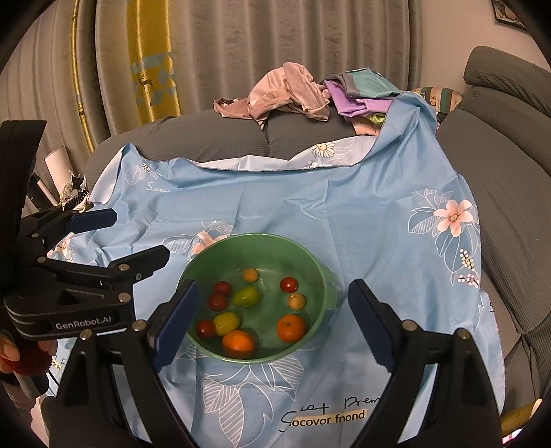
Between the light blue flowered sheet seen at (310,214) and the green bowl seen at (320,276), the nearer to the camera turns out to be the green bowl.
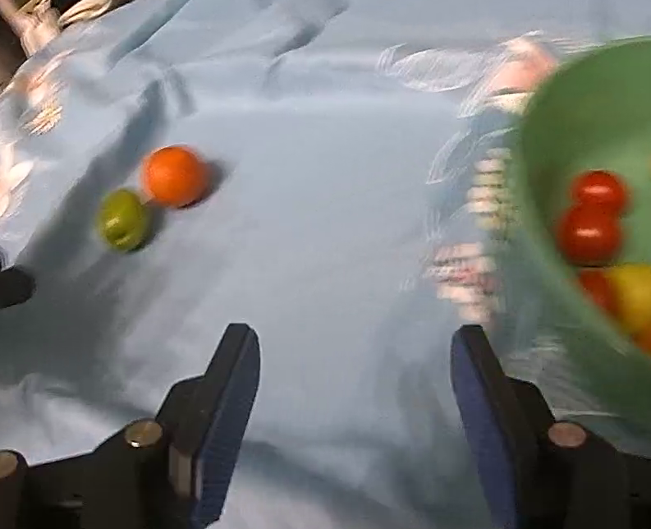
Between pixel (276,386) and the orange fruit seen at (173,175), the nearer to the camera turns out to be pixel (276,386).
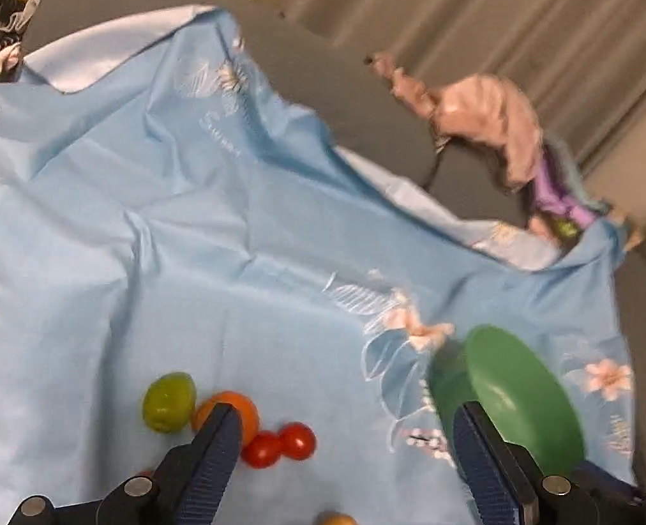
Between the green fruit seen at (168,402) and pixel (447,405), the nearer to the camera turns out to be the green fruit seen at (168,402).
